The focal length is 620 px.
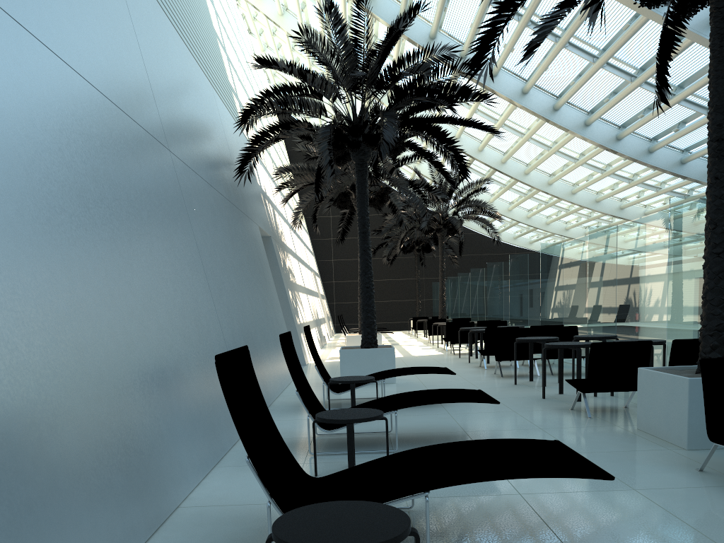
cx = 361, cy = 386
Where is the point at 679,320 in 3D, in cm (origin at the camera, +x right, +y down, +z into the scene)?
(421, -87, 817)

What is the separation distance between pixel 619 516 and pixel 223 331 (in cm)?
493

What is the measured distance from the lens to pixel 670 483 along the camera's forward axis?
178 inches

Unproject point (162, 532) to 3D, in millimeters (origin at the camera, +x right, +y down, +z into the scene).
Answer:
(-1262, 925, 3909)

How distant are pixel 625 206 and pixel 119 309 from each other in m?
22.4

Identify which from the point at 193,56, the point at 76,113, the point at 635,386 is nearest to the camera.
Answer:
the point at 76,113

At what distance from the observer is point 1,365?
8.99ft

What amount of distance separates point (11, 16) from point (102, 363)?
219cm

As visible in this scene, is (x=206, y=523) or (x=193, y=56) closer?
(x=206, y=523)

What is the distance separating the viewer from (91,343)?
146 inches

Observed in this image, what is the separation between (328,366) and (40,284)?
11738 millimetres

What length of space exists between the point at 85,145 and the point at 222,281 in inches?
139

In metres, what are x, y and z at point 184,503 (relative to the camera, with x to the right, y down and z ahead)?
(-1.29, 0.85, 4.48)

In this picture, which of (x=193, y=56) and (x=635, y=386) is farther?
(x=193, y=56)

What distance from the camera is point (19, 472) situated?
2.67 m

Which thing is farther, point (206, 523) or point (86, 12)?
point (86, 12)

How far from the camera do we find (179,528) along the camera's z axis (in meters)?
3.96

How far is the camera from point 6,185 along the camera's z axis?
10.5ft

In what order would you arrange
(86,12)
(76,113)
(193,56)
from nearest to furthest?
1. (76,113)
2. (86,12)
3. (193,56)

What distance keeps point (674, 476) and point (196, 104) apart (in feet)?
28.0

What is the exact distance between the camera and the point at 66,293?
3549 millimetres

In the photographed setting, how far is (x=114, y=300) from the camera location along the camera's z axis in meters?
4.23

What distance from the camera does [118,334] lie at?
13.6 ft
